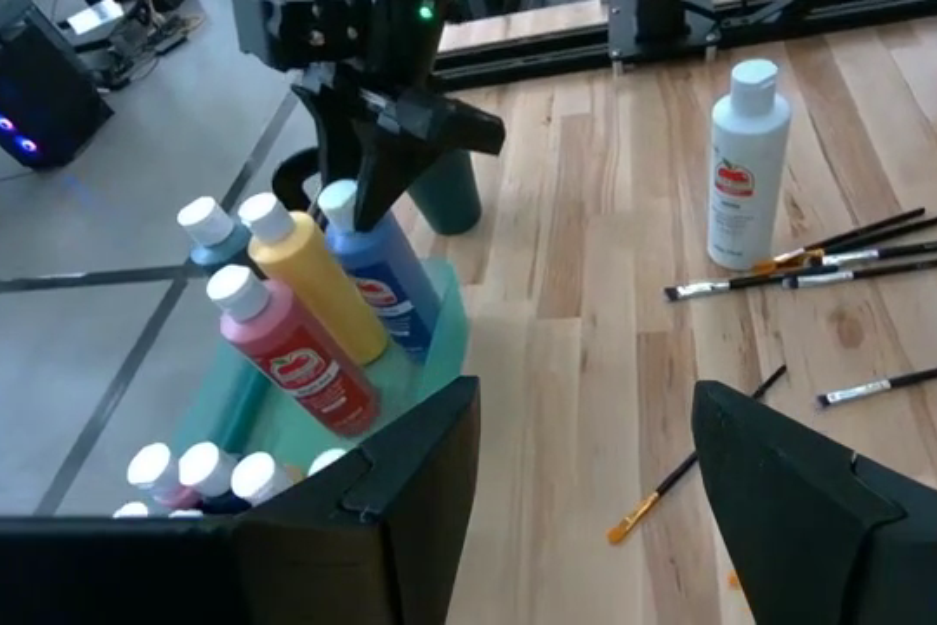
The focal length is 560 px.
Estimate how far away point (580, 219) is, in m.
0.532
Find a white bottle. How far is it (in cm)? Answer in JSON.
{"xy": [753, 110], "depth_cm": 35.0}
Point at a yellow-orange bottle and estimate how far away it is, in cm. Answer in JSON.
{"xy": [287, 250], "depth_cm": 37.5}
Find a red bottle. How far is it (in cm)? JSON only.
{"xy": [268, 323], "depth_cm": 33.1}
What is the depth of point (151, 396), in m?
1.677
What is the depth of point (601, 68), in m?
0.683
